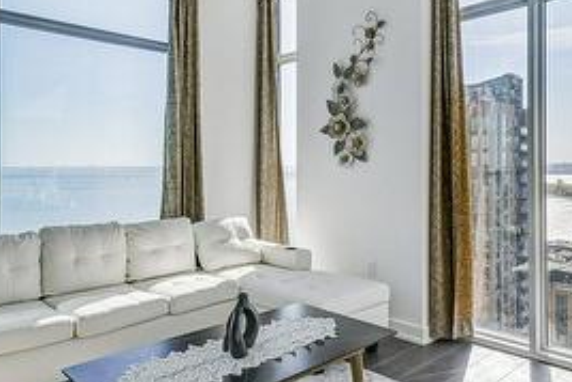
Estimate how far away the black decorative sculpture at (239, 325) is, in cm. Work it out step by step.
Edges: (248, 295), (230, 355)
Physical size: about 26.9 cm
Apparent size = sqrt((248 - 230)^2 + (355 - 295)^2) = 63 px
Focal length: about 490 px
Distance = focal length * physical size / apparent size = 490 * 26.9 / 63 = 209.2 cm
